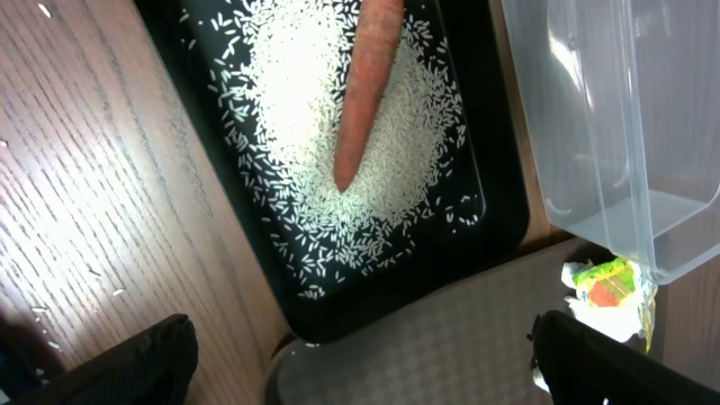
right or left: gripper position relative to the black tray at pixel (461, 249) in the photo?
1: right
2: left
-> 2
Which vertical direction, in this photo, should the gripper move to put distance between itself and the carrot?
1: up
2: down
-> 2
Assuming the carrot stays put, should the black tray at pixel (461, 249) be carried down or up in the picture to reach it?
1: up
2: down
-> 1
